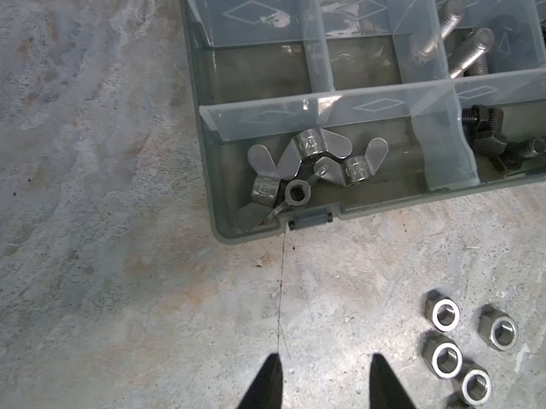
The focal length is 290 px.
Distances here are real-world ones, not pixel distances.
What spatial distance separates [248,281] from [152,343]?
0.069m

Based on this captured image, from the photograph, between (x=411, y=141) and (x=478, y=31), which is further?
(x=411, y=141)

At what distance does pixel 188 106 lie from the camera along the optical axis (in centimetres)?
22.1

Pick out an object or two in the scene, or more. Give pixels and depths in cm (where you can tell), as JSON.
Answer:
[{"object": "containers", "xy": [388, 200]}, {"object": "screws", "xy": [472, 51], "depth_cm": 17.4}]

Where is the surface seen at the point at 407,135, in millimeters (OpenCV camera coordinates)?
(105, -50, 212)

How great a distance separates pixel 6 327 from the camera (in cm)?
21.2

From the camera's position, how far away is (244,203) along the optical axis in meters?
0.210

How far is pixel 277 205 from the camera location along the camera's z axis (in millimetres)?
198

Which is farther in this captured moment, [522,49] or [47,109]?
[47,109]

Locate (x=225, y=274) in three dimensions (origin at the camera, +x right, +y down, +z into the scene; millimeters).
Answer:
(-30, 44, 211)

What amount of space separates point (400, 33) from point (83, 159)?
0.236 m

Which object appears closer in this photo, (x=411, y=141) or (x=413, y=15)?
(x=413, y=15)

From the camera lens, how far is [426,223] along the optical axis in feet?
0.692

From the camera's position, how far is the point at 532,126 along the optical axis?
0.213 m

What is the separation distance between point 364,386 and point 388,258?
0.086 meters

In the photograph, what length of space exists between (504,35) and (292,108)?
17.3 centimetres

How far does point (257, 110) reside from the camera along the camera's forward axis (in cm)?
16.6

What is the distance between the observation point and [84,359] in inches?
8.24
